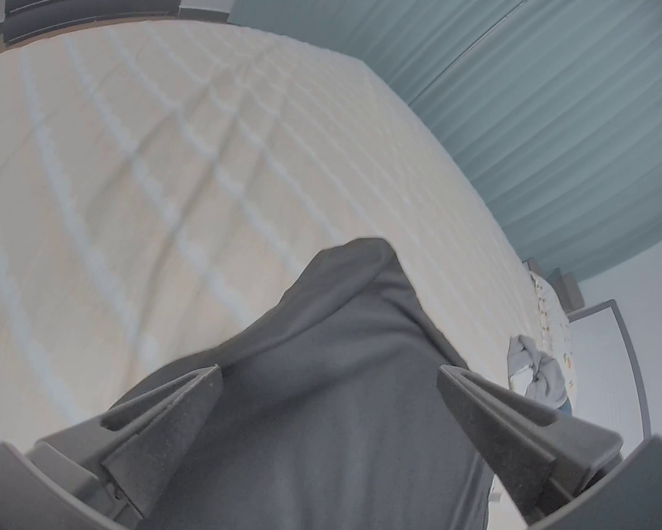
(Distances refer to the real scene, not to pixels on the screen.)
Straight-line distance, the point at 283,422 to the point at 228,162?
~26.1 cm
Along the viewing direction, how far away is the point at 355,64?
~81.3 cm
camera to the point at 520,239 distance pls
~131.5 cm
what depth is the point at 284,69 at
~41.4 cm
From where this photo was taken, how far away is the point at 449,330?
~36.1 cm
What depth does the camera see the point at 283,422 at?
~16.5 cm
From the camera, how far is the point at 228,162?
~23.6 cm
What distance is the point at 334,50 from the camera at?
~115.1 cm
